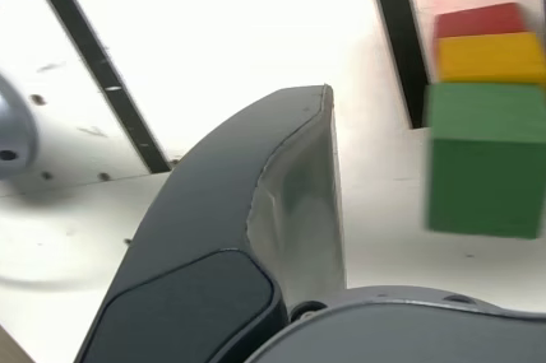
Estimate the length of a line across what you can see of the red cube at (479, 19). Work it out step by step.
Actual size ≈ 4.1 cm
Edges: (434, 24), (523, 16)
Size in the image = √((523 - 434)² + (24 - 16)²) = 89 px
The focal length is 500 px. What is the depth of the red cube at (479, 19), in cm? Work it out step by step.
Depth = focal length · actual size / size in the image = 500 · 4.1 / 89 = 23.0 cm
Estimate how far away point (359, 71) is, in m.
0.282
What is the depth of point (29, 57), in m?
0.321
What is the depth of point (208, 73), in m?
0.301
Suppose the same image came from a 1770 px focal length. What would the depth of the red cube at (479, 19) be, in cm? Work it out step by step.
Depth = focal length · actual size / size in the image = 1770 · 4.1 / 89 = 81.5 cm
